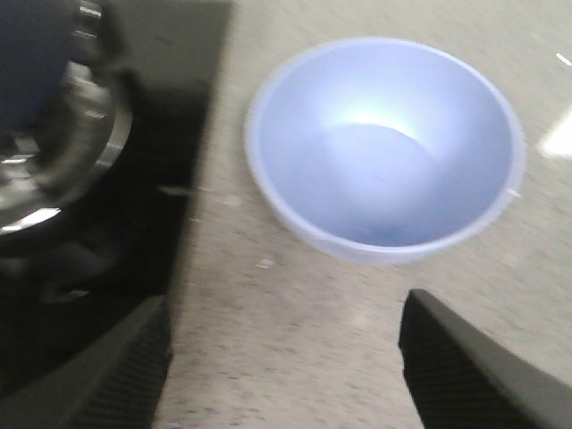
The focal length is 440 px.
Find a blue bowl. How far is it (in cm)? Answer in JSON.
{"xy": [386, 147], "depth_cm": 31.8}
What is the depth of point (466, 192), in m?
0.266
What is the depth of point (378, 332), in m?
0.263
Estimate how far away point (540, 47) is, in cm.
38.7
